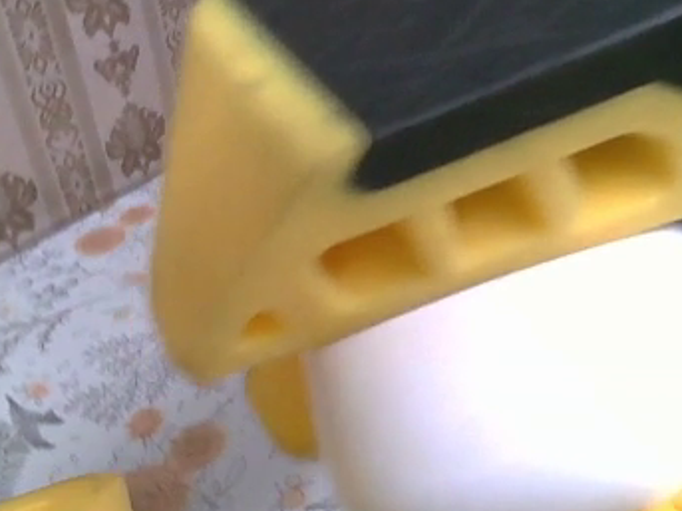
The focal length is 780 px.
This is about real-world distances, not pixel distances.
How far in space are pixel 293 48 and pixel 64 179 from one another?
65.0 cm

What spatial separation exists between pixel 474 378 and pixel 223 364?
0.026 m

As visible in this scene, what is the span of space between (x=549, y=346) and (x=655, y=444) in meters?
0.013

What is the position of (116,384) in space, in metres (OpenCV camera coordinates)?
(-0.139, 0.080, 0.485)

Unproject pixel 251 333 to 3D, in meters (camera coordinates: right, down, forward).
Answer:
(-0.009, 0.008, 0.078)

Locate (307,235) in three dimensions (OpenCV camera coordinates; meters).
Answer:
(-0.003, -0.002, 0.066)

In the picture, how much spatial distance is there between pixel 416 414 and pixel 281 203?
0.081ft

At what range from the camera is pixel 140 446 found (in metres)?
0.442

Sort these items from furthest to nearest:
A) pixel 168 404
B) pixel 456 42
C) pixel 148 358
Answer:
pixel 148 358 > pixel 168 404 > pixel 456 42

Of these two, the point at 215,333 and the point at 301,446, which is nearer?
the point at 215,333

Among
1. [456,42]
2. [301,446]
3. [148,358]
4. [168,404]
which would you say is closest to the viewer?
[456,42]

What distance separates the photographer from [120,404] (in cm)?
47.0

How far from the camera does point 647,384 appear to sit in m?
0.070

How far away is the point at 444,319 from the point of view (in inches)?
2.90

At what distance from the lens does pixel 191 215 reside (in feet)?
0.255

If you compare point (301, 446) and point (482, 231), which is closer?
point (482, 231)

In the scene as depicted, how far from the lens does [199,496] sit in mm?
412

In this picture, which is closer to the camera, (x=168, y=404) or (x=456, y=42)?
(x=456, y=42)

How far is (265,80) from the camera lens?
0.067 m

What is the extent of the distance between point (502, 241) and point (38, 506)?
0.055 m

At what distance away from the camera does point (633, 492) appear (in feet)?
0.237

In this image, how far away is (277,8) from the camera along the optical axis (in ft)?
0.236

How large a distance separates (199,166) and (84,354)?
0.467m
